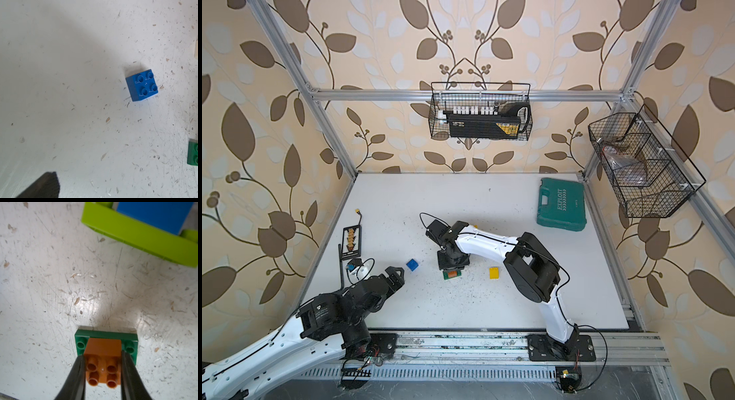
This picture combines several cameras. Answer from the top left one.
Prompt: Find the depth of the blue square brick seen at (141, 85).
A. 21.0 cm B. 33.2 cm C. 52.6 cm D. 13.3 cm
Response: A

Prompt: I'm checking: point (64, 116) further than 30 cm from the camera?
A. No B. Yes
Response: A

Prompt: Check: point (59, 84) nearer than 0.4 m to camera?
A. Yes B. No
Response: A

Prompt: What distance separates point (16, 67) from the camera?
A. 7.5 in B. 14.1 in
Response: A

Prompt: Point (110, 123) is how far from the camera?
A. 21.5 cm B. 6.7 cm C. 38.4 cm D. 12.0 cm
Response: A

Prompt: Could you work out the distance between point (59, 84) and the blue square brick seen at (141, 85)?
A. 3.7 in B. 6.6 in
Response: A

